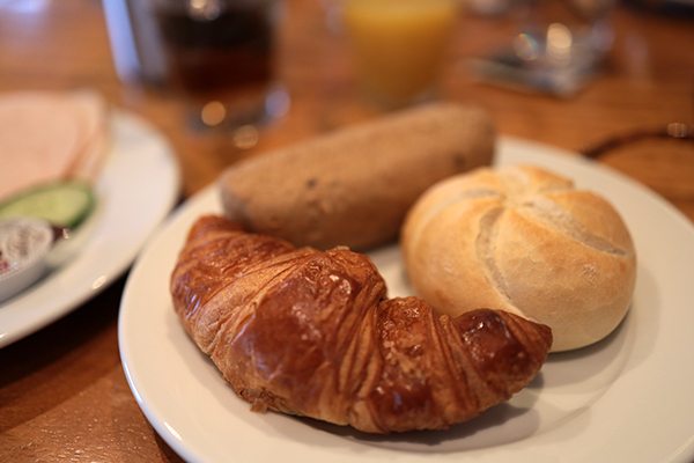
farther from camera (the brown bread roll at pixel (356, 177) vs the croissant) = brown bread roll
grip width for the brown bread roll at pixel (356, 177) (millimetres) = 55
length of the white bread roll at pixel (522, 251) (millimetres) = 89
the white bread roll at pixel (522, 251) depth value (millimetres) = 248
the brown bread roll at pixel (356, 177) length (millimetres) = 128
